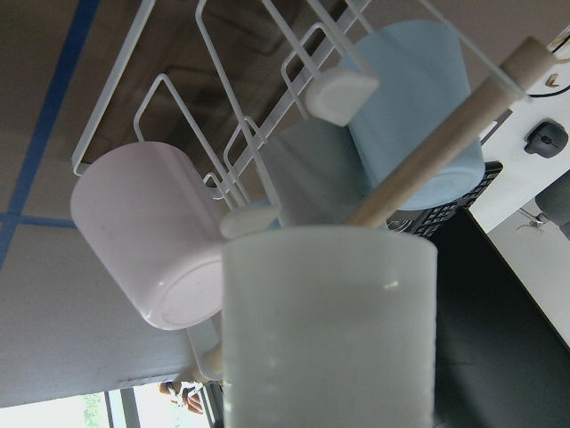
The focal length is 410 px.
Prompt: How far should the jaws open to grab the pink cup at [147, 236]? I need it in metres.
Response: 0.063 m

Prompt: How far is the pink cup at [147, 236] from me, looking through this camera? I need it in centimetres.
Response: 19.1 cm

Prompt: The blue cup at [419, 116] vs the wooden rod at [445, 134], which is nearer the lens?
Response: the wooden rod

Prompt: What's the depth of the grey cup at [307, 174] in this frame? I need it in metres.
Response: 0.237 m

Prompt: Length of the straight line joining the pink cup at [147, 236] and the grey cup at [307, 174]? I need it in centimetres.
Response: 9.5 cm

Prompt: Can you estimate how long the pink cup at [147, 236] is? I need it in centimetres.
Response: 10.1 cm

